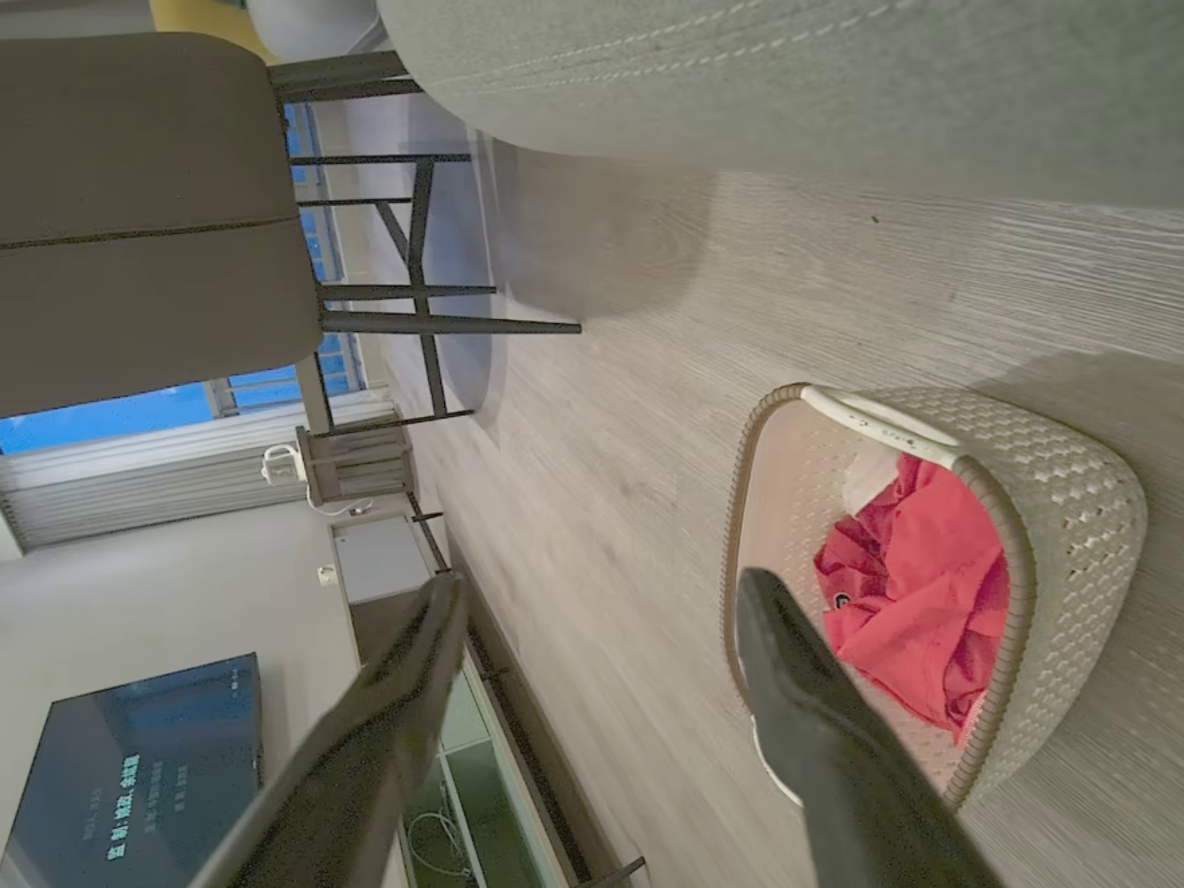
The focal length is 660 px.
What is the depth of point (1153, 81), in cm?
11.5
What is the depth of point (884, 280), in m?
0.525
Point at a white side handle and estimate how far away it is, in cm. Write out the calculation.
Pixel: (873, 419)
Edge pixels: (804, 389), (959, 456)
Span in the image = √((959 - 804)² + (456 - 389)²) = 169 px
Actual span ≈ 9.9 cm
Distance from the camera = focal length · actual span / span in the image = 660 · 9.9 / 169 = 38.7 cm
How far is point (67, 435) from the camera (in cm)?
337.1
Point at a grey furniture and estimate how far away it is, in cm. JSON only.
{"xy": [37, 260], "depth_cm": 74.2}
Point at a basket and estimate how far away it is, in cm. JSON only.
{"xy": [1054, 486], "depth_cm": 34.3}
